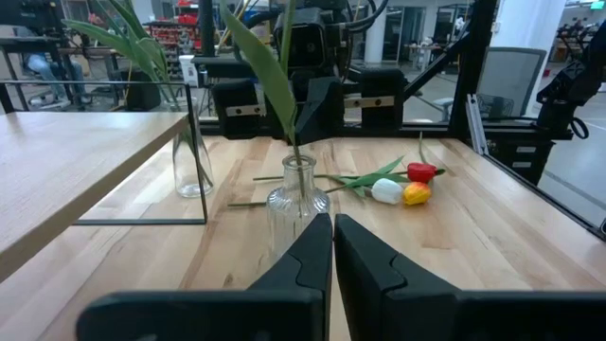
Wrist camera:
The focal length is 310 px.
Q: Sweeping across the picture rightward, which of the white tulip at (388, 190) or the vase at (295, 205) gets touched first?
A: the vase
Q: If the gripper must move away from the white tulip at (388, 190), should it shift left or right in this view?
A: left
